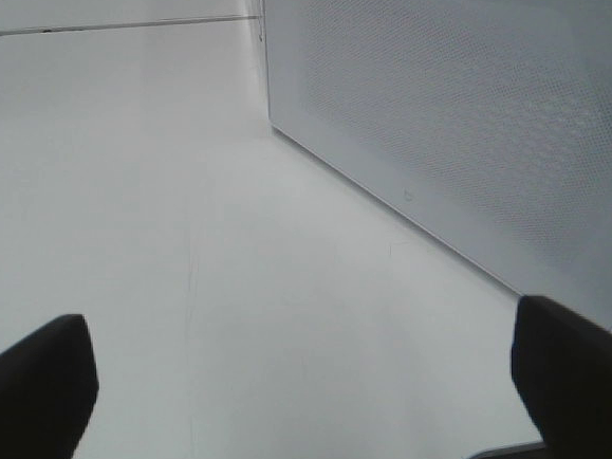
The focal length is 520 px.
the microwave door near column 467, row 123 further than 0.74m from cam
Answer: No.
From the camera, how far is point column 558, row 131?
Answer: 29.8cm.
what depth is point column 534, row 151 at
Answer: 31.7cm.
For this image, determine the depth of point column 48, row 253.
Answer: 44.6cm.
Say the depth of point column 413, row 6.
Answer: 32.6cm.
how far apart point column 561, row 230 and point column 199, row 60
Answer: 46.4cm.
